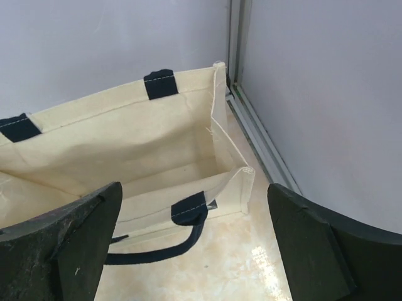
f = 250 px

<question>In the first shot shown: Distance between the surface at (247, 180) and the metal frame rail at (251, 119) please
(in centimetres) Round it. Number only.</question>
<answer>35</answer>
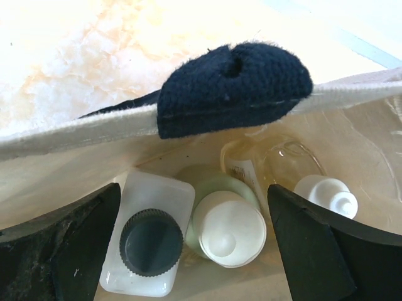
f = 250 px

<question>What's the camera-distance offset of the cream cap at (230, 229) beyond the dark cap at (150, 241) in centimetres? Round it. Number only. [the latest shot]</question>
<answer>2</answer>
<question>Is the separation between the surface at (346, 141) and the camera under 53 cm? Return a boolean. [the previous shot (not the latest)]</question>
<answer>True</answer>
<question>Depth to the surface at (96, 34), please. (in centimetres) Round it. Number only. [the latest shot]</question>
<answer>30</answer>
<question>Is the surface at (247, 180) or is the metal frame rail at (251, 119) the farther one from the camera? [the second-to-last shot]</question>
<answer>metal frame rail at (251, 119)</answer>
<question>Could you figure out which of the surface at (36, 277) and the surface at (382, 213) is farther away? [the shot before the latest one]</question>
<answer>surface at (382, 213)</answer>
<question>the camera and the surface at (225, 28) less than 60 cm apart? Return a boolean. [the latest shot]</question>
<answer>True</answer>
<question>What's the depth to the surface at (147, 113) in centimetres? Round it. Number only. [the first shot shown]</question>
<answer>32</answer>
